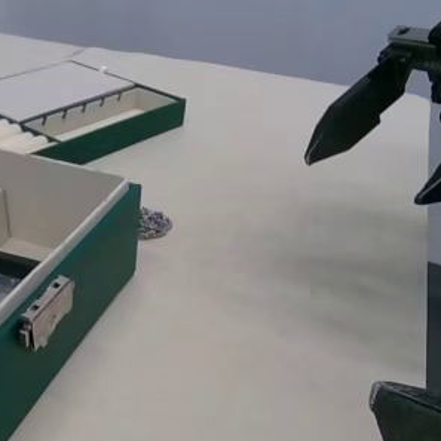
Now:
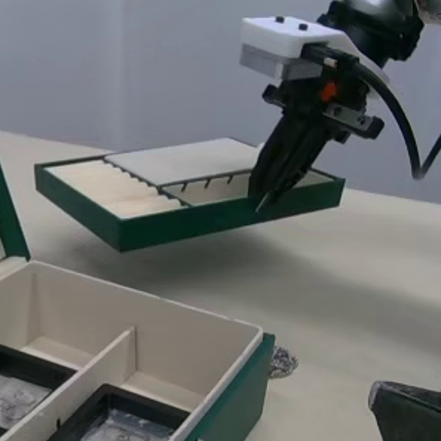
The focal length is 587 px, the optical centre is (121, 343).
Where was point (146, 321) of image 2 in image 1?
[13, 181]
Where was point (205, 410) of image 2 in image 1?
[68, 250]
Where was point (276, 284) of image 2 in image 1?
[155, 155]
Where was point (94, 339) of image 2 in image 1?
out of view
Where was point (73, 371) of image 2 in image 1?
out of view
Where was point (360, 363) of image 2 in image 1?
[233, 222]
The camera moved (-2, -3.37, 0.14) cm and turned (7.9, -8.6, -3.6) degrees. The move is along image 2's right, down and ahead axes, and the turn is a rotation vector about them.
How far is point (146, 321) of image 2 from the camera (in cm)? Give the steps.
Same point in image 1: (13, 181)
Lens distortion: small
Without the rotation = (13, 181) rotated by (-7.9, 8.6, 3.6) degrees = (112, 264)
Parallax in y = 264 - 321 = -57 px
Pixels from centre = 264 - 343 = -79 px
Depth = (focal length * move down - pixels from centre * move ahead) / parallax = (587 * (-3.37) - (-79) * 0.14) / (-57) = (-1978.19 - (-11.06)) / (-57) = -1967.13 / (-57) = 34.5 cm
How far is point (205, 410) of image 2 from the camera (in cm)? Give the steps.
Same point in image 1: (68, 250)
Lens distortion: small
Without the rotation = (68, 250) rotated by (-7.9, 8.6, 3.6) degrees = (160, 332)
Parallax in y = 332 - 410 = -78 px
Pixels from centre = 332 - 343 = -11 px
Depth = (focal length * move down - pixels from centre * move ahead) / parallax = (587 * (-3.37) - (-11) * 0.14) / (-78) = (-1978.19 - (-1.54)) / (-78) = -1976.65 / (-78) = 25.3 cm
